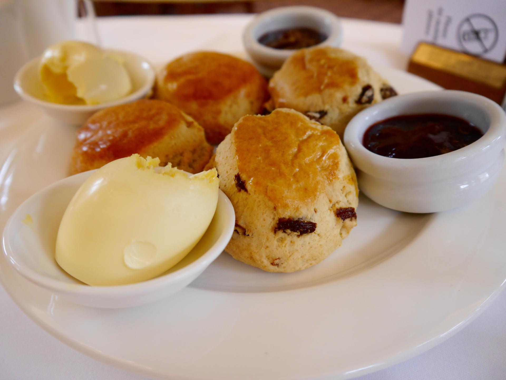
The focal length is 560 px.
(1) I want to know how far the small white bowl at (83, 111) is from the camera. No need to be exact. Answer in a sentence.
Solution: The small white bowl at (83, 111) sits 298 mm from the camera.
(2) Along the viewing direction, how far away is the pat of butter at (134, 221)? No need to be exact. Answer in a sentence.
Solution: Seen from the camera, the pat of butter at (134, 221) lies at a depth of 200 mm.
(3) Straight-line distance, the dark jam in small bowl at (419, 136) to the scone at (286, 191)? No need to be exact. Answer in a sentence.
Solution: distance from the dark jam in small bowl at (419, 136) to the scone at (286, 191) is roughly 72 mm
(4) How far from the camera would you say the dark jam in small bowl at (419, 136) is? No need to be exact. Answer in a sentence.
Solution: The range from the camera to the dark jam in small bowl at (419, 136) is 249 mm.
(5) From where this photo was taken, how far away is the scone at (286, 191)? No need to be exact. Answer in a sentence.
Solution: The camera is separated from the scone at (286, 191) by 219 mm.
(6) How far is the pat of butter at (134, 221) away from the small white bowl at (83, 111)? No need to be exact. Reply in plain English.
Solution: Straight-line distance, the pat of butter at (134, 221) to the small white bowl at (83, 111): 122 mm.
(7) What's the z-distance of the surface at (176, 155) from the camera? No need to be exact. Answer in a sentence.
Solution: The distance between the lens and the surface at (176, 155) is 261 mm.
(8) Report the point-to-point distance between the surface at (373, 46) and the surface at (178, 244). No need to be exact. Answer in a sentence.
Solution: The estimated distance from the surface at (178, 244) to the surface at (373, 46) is 274 mm.
